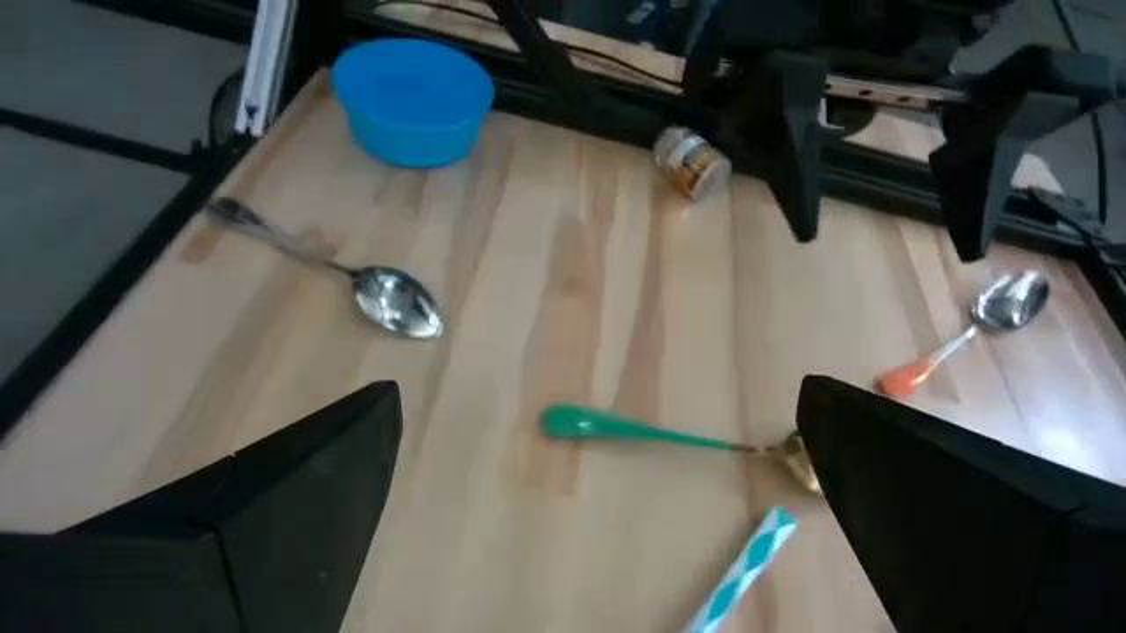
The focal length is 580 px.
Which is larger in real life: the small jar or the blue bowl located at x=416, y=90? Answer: blue bowl
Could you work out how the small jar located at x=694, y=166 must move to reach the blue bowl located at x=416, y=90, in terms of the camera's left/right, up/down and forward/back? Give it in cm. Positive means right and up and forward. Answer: -22.4, 6.3, 0.5
